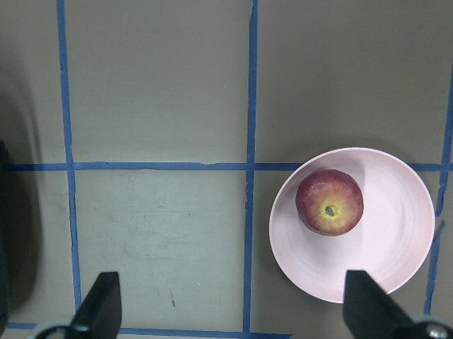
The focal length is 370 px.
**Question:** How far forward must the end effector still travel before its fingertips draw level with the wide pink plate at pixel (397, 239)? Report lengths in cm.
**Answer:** 30.9 cm.

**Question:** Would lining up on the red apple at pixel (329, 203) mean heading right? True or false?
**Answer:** True.

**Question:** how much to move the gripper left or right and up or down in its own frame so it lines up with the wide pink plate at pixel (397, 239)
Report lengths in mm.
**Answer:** 227 mm to the right, then 90 mm down.

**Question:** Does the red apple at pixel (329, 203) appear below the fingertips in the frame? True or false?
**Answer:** False.

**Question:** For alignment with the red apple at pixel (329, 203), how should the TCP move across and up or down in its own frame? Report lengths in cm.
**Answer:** 12.1 cm to the right, then 2.9 cm down.

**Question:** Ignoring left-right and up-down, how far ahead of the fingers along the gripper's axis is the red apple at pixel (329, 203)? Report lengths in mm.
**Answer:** 254 mm.

